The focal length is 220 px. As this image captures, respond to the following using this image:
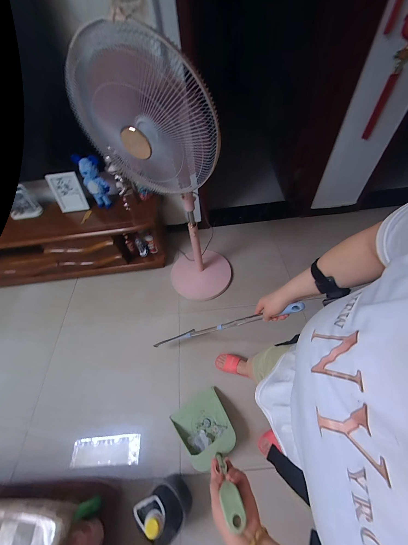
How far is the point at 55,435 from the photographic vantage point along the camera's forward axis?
1.12 meters

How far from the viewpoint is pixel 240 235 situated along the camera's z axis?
1.96 m

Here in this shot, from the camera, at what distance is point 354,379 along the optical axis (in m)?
0.20

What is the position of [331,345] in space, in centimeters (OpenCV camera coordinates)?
(13.2, 7.6, 22.4)

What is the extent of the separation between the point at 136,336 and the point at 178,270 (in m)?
0.54

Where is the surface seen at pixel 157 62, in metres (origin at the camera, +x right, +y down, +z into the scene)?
(-0.117, -0.523, 0.539)

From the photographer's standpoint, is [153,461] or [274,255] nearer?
[153,461]

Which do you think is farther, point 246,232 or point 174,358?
point 246,232

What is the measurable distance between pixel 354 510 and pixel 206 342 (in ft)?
3.83

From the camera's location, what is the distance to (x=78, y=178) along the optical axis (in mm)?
1450

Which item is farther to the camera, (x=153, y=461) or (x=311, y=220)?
(x=311, y=220)

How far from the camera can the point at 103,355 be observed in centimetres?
139.7

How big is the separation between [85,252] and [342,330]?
1.59 m

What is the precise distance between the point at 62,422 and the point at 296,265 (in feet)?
6.32

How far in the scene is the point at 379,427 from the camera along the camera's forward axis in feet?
0.56

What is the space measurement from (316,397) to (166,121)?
0.76m

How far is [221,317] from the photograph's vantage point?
1.45 meters

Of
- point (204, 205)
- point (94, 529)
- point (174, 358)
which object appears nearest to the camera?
point (94, 529)

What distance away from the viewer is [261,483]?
911 millimetres

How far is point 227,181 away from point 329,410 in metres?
1.94

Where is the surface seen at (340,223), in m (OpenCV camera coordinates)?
(1.167, -0.414, 1.847)

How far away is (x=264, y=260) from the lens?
1.64 m

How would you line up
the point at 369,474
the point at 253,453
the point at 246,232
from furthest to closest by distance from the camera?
the point at 246,232, the point at 253,453, the point at 369,474
